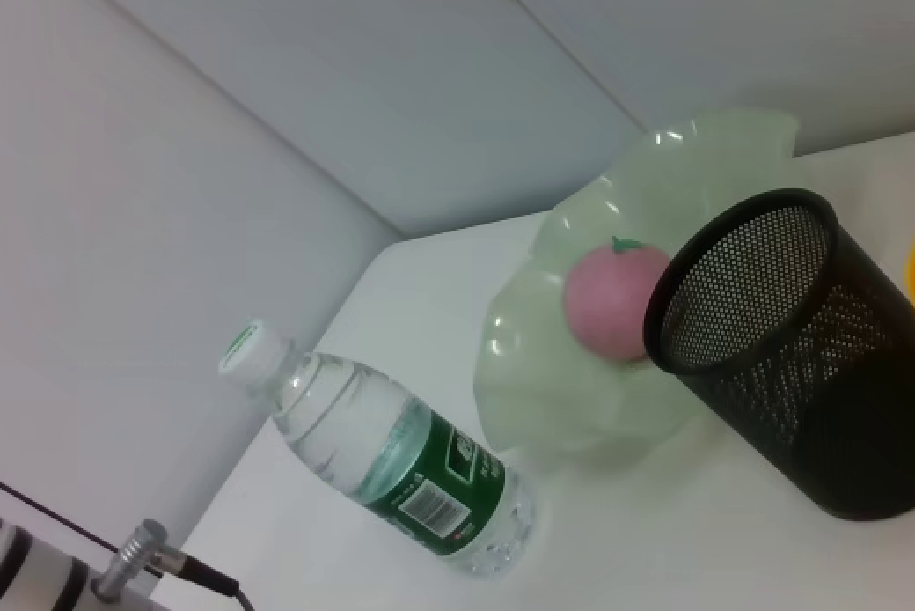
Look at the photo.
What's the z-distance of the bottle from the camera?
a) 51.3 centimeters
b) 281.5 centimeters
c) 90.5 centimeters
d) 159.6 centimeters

a

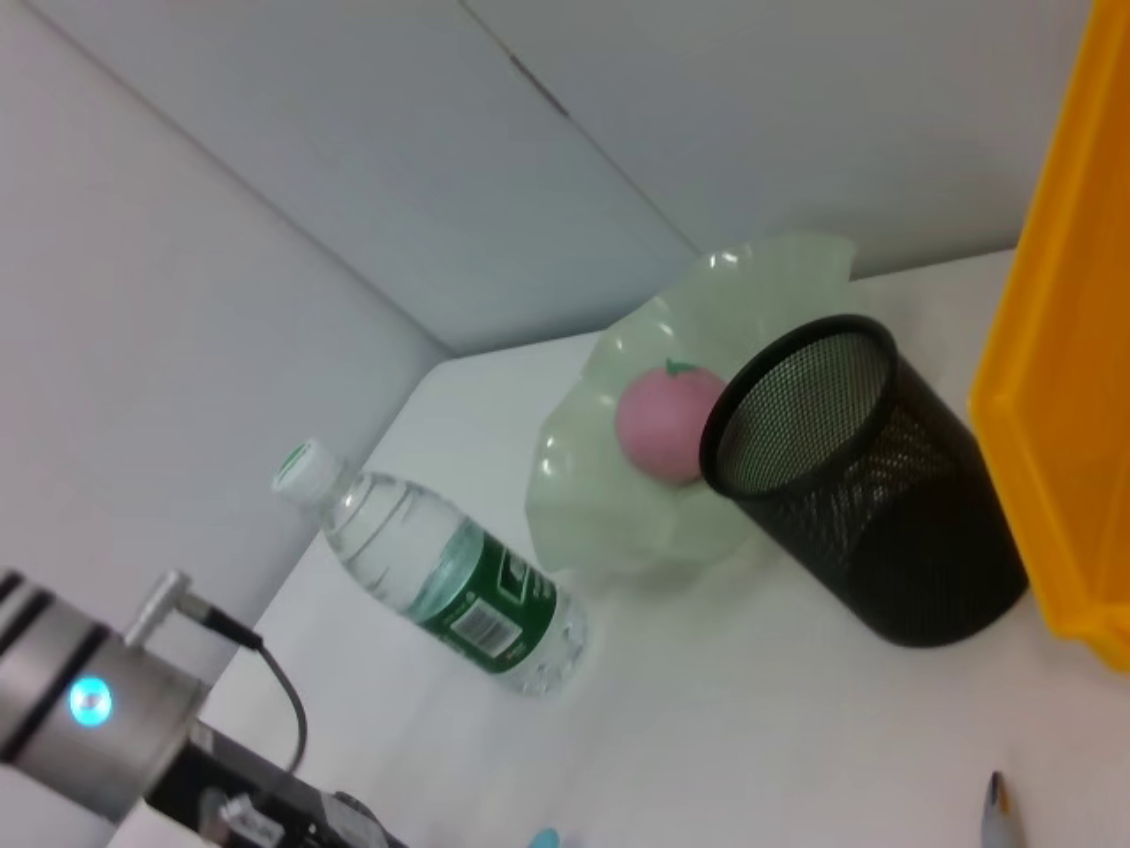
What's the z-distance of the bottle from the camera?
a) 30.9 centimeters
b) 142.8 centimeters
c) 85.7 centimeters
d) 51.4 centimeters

d

